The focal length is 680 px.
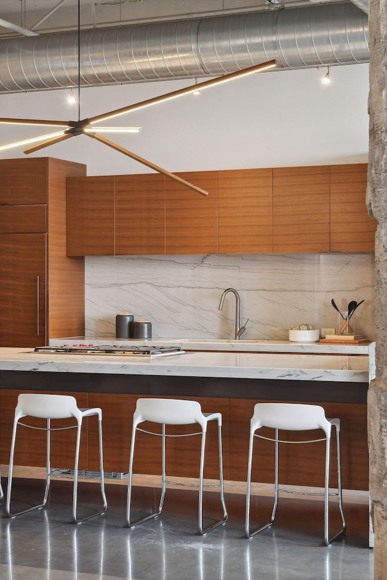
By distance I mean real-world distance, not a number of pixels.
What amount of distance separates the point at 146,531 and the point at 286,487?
112cm

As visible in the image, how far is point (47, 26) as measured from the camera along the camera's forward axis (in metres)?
6.41

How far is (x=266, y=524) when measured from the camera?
12.4 ft

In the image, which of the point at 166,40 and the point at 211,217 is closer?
the point at 166,40

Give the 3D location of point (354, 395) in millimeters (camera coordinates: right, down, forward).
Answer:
(906, 593, 3824)

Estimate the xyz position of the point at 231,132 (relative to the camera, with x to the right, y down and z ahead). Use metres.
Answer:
(0.35, -1.45, 6.25)

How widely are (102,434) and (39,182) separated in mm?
2687

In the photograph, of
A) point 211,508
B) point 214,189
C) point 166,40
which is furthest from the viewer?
point 214,189

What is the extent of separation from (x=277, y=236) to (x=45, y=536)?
10.3ft

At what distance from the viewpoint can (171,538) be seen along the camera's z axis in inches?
143

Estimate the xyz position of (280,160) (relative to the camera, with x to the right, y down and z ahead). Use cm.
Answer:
(79, -117, 611)

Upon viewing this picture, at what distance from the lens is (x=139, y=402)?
377cm

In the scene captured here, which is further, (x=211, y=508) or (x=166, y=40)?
(x=166, y=40)

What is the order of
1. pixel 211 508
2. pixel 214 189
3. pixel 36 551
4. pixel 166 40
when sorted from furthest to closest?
pixel 214 189 → pixel 166 40 → pixel 211 508 → pixel 36 551

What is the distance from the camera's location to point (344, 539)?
357cm

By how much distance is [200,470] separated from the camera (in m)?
3.63

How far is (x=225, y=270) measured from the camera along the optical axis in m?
6.30

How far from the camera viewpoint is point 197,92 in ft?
20.4

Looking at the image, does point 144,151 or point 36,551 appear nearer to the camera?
point 36,551

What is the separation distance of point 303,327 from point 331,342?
336 millimetres

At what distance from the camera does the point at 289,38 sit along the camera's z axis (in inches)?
183

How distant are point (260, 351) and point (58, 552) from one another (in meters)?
2.61

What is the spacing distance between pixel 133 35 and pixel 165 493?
3228mm
